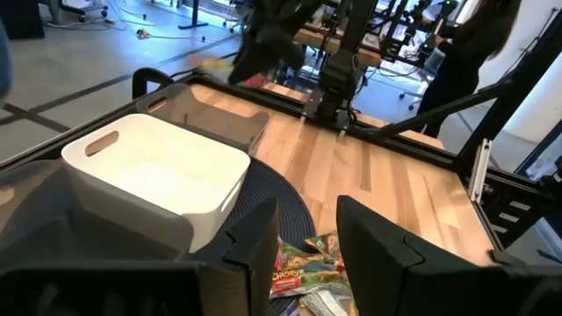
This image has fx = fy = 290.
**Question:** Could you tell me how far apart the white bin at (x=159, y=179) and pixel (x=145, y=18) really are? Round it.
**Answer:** 173 inches.

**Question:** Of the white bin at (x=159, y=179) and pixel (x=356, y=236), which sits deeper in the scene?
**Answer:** The white bin at (x=159, y=179).

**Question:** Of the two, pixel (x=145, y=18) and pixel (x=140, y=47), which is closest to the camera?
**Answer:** Pixel (x=140, y=47).

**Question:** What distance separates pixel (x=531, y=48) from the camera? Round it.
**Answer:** 23 inches.

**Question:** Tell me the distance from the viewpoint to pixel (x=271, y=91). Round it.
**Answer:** 31 inches.

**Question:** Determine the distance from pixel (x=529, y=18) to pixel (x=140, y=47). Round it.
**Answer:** 174 inches.

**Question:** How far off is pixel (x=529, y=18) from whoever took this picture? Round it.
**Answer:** 126 inches.

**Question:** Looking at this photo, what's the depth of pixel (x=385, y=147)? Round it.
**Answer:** 29 inches.

